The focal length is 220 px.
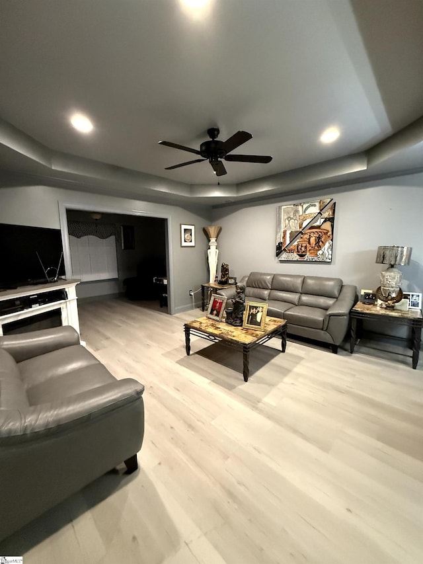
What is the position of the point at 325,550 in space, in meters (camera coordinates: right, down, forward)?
(0.53, 1.25, 1.01)

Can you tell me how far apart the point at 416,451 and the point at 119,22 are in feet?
10.6

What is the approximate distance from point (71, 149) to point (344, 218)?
13.1ft

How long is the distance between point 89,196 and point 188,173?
1633 mm

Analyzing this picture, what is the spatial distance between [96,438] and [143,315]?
3.73 meters

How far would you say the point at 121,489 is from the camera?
50.8 inches

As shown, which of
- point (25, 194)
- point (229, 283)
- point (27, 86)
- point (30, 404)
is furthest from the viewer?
point (229, 283)

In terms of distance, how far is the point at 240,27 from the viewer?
122 cm

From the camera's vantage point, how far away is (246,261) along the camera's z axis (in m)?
4.86

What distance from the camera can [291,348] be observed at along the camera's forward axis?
3055 mm

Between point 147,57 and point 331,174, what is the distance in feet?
9.28

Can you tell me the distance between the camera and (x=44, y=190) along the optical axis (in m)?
3.02

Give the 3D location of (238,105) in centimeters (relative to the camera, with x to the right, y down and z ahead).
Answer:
(23, -154, 190)

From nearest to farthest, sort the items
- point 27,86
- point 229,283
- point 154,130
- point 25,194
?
point 27,86
point 154,130
point 25,194
point 229,283

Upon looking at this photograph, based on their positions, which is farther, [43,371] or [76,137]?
[76,137]

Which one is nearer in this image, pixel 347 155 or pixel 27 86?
pixel 27 86

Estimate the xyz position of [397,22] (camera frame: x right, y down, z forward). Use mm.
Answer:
(1025, -1428, 1196)

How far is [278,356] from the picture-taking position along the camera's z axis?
2.83 metres

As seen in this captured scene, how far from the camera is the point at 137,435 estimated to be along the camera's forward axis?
1292mm

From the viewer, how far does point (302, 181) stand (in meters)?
3.50

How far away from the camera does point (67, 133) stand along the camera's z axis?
228 cm

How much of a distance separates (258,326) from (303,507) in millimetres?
1529

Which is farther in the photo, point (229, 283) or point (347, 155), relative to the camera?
point (229, 283)
